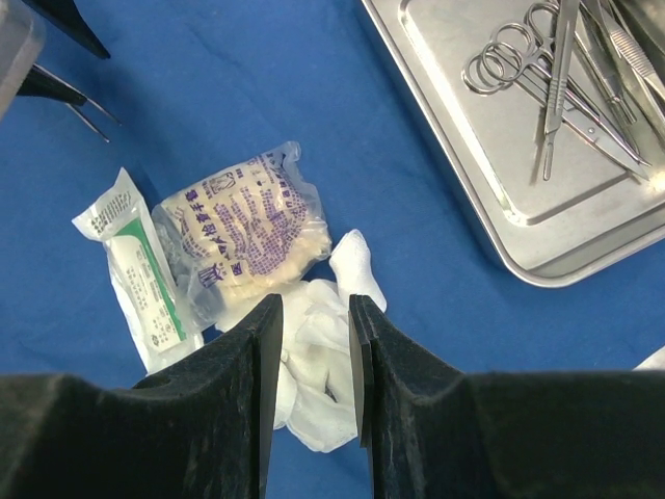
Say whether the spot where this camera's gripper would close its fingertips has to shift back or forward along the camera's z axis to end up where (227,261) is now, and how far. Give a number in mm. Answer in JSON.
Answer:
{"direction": "forward", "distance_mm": 75}

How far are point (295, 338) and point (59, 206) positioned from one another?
7.55 inches

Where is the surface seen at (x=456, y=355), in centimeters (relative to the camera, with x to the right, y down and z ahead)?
(7.6, 6.4, 25.3)

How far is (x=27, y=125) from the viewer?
0.28m

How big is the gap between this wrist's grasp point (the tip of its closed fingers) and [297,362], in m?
0.09

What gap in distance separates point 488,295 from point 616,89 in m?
0.16

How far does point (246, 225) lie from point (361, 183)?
8.0 cm

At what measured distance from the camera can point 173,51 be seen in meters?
0.27

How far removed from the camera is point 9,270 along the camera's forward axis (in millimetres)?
270

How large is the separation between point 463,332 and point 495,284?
0.117ft

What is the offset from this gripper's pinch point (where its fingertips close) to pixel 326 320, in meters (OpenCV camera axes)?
(0.003, 0.015, 0.048)

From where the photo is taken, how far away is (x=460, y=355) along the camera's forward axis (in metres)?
0.25

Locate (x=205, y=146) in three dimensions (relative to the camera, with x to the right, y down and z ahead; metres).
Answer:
(-0.085, -0.069, 0.267)

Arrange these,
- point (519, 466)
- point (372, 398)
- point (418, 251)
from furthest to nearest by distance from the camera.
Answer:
point (418, 251), point (372, 398), point (519, 466)

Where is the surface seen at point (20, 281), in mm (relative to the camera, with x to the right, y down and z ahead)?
(-209, 20, 269)

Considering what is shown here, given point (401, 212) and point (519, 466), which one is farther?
point (401, 212)

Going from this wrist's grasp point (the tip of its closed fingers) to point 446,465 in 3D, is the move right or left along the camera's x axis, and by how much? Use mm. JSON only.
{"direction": "right", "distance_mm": 19}

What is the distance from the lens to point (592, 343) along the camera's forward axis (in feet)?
0.82

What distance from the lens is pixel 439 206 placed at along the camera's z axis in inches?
10.23

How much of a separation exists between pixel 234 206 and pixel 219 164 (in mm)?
50

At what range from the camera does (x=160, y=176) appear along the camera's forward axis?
26.7cm

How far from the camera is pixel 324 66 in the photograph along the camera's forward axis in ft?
0.88

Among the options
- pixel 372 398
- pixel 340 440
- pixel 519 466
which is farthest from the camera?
pixel 340 440

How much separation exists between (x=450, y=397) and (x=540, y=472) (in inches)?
0.45

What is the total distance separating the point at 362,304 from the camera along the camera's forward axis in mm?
129

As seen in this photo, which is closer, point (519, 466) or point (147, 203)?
point (519, 466)
